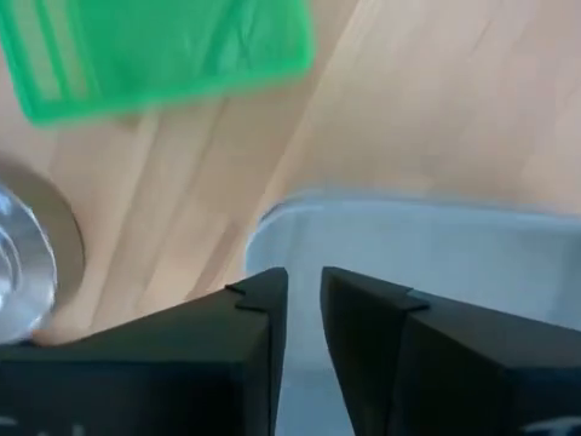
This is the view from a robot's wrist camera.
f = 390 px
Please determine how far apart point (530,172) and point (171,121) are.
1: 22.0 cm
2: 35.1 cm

1

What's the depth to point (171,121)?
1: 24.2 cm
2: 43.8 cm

1

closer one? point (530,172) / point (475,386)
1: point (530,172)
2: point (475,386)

2

